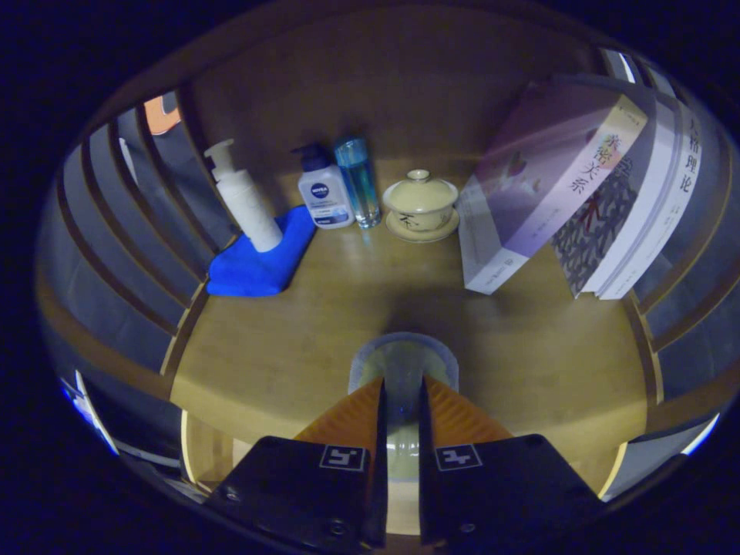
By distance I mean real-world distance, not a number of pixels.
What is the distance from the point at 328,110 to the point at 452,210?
203 millimetres

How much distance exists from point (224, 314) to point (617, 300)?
45.1 cm

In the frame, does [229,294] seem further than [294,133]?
Yes

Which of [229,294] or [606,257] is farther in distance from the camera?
[229,294]

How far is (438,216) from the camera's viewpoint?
0.819 ft

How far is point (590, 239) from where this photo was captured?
149mm

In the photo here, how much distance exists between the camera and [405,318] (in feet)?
0.705

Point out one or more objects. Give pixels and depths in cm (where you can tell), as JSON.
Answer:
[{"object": "white pump bottle", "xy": [245, 201], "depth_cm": 26.8}, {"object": "slim clear blue bottle", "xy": [359, 180]}, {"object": "wooden countertop", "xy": [523, 362], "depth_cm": 15.6}, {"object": "folded blue cloth", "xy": [257, 262], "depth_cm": 28.7}, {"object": "saucer", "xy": [422, 236], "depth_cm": 26.8}, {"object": "small white-and-blue pump bottle", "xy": [323, 192], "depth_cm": 28.5}]

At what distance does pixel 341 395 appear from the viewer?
0.586 ft

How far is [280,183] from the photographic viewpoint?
32.2cm

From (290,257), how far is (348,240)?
76 mm

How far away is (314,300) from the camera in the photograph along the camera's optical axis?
25.5 centimetres

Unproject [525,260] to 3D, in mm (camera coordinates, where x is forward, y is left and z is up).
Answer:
(157, -113, 15)

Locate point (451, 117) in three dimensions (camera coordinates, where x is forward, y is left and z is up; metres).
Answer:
(0.207, -0.081, 0.204)

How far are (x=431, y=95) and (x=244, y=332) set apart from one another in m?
0.358

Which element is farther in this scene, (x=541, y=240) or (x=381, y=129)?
(x=381, y=129)

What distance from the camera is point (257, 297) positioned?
278mm

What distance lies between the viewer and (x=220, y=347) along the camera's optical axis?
0.240 meters
